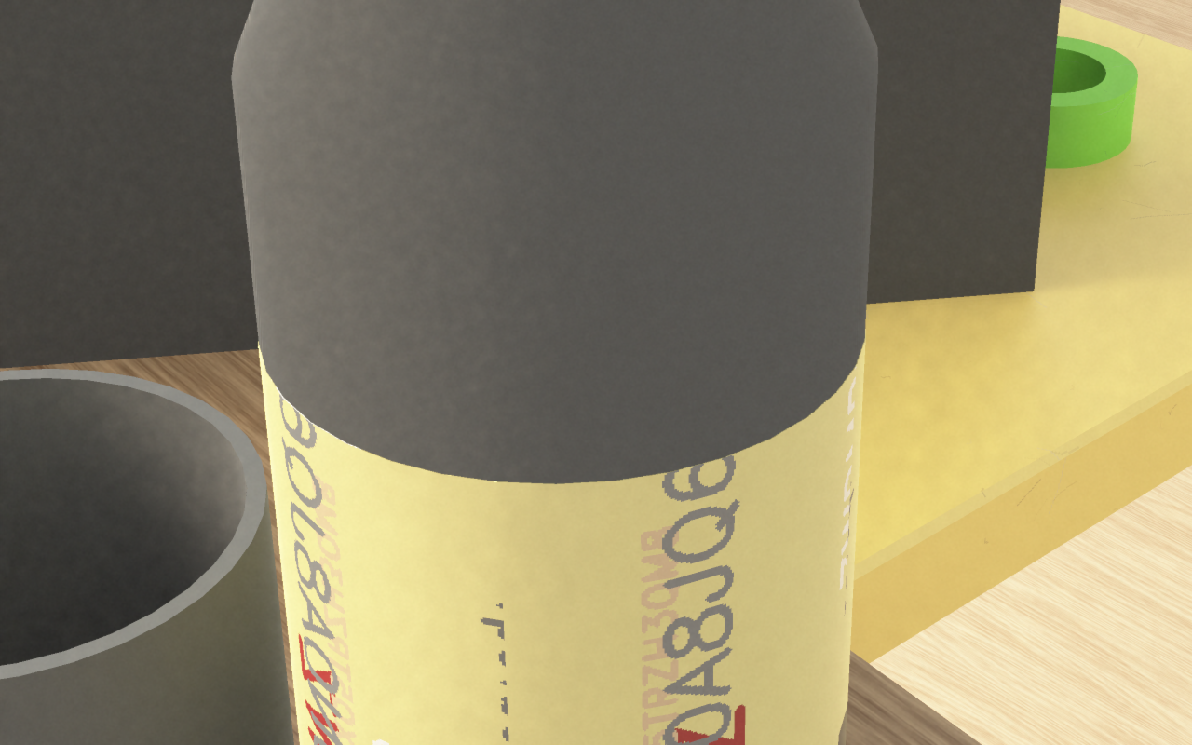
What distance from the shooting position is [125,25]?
1.775 ft

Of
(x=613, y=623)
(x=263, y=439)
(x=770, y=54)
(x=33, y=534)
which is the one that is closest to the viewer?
(x=770, y=54)

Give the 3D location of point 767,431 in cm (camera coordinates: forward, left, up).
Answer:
(27.3, -2.0, -0.7)

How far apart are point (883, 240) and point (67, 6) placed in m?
0.206

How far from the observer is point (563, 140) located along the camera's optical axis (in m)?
0.247

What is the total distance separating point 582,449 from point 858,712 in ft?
0.707

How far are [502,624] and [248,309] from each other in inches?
12.50

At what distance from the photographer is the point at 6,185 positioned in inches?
21.97

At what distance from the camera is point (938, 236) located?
0.595 meters

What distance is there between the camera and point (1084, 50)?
0.691m

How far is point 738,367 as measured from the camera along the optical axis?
26.6cm

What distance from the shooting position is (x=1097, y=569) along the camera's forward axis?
63.26 inches

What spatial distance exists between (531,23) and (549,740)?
90 mm

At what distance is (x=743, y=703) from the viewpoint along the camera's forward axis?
292 millimetres

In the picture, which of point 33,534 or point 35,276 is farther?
point 35,276

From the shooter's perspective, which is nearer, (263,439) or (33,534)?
(33,534)

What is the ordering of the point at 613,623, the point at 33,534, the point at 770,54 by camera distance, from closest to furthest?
1. the point at 770,54
2. the point at 613,623
3. the point at 33,534

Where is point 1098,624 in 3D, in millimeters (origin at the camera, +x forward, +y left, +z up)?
(1555, -329, -165)

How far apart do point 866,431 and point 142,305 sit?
7.00 inches

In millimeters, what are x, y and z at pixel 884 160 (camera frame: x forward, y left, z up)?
(583, -71, 52)

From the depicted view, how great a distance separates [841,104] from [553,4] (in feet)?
0.122

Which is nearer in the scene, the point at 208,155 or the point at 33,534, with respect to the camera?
the point at 33,534

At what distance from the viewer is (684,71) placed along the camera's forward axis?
249 mm
